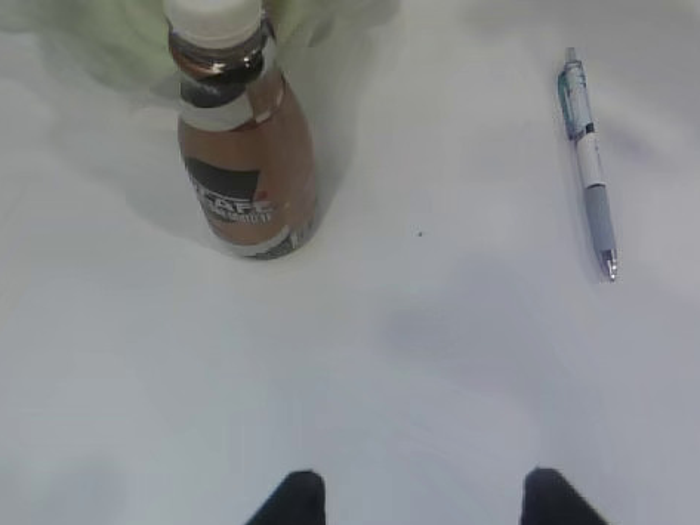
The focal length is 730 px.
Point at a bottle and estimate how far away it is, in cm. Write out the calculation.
Location: (247, 151)
Edge pixels: (180, 134), (305, 120)
Apparent size = √((305 − 180)² + (134 − 120)²) = 126 px
Physical size ≈ 5.2 cm
Distance = focal length × physical size ÷ apparent size = 730 × 5.2 ÷ 126 = 30.1 cm
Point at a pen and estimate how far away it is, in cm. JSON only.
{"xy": [573, 82], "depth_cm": 42.4}
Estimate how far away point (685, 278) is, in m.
0.40
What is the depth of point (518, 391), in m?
0.37
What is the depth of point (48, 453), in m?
0.34
